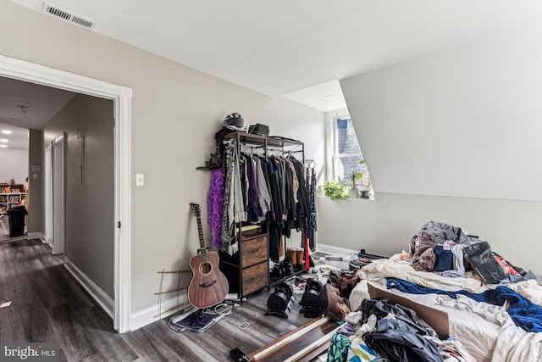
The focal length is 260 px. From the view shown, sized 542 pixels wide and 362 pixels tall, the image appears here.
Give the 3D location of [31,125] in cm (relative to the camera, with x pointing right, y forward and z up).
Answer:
(-503, 548, 116)

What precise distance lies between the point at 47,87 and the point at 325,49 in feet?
11.3

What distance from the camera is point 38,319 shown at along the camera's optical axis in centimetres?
247

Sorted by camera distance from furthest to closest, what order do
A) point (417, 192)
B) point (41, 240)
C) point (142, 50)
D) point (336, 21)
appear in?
point (41, 240) > point (417, 192) > point (142, 50) > point (336, 21)

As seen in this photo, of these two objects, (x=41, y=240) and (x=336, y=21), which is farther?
(x=41, y=240)

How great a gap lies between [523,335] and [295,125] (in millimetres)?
3473

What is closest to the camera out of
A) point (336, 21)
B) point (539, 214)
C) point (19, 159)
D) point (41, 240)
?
point (336, 21)

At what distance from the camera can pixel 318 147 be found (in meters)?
4.78

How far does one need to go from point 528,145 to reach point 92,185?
4693 mm

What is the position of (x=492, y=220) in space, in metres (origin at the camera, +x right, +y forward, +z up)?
(2.66, 3.13, -0.48)

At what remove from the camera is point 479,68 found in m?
2.38

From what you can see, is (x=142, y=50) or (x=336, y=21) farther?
(x=142, y=50)

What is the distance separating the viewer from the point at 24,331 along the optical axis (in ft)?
7.41

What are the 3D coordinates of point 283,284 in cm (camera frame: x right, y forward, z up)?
(13, 278, -110)

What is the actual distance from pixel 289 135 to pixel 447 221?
97.9 inches

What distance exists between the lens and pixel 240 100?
3.34 m

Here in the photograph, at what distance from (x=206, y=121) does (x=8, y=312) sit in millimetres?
2731

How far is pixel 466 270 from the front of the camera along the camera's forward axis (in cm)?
226

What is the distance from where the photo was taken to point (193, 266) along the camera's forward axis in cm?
251

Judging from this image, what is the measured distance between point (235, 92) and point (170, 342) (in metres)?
2.70

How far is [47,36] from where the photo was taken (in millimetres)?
1894

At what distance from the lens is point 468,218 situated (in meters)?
3.28

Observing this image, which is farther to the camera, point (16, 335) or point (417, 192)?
point (417, 192)
